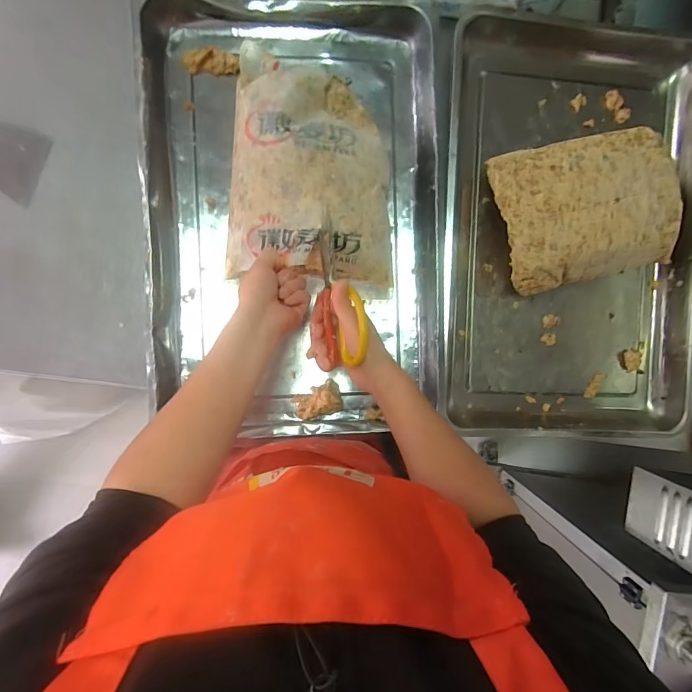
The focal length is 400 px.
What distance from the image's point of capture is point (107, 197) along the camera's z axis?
0.58 meters

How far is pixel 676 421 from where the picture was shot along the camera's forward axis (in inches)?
22.44

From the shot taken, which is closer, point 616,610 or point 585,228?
point 585,228

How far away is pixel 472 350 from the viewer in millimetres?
595

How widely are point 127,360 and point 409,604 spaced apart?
0.52 m

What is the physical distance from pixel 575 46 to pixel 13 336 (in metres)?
0.92

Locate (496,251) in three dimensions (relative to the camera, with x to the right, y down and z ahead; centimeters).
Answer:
(23.0, -14.3, 59.3)

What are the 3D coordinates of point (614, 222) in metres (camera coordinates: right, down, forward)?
(0.353, -0.163, 0.500)

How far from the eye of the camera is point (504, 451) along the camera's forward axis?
55.70 inches

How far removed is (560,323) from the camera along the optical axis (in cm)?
59.8

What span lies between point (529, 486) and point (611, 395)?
0.58 metres

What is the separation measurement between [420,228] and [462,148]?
5.90 inches

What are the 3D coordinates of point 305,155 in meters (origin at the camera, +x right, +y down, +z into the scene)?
(-0.046, -0.225, 0.478)

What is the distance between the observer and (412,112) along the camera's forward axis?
571 millimetres

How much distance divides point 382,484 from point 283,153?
1.255ft

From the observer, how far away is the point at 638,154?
0.50m

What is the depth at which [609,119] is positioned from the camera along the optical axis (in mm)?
587

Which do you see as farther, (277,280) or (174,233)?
(174,233)

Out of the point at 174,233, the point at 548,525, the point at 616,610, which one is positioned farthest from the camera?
the point at 548,525

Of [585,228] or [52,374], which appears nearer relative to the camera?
[585,228]

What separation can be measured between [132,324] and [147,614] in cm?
45.6

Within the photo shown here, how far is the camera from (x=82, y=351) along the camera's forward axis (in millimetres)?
590

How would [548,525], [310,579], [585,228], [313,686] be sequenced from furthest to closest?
[548,525]
[585,228]
[310,579]
[313,686]
